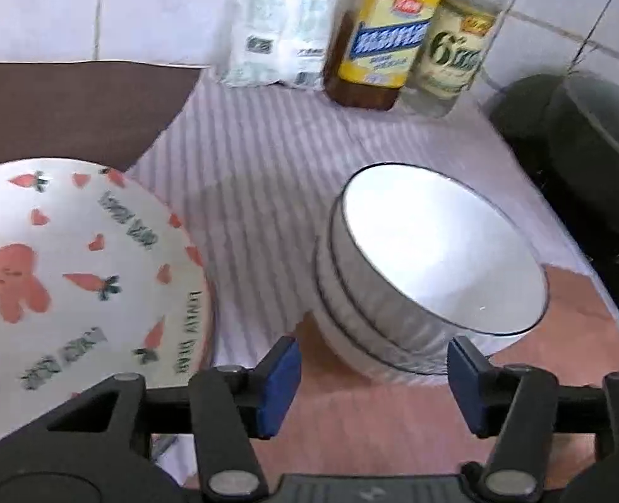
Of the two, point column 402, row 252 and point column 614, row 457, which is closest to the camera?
Point column 614, row 457.

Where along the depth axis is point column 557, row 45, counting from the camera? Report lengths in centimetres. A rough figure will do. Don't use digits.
Fifty-three centimetres.

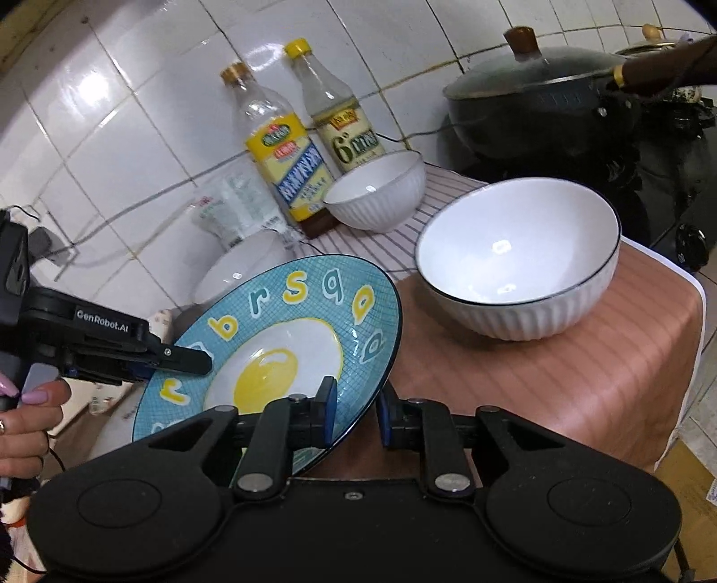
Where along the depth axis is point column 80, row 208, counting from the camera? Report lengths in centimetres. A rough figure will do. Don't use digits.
Thirty-seven centimetres.

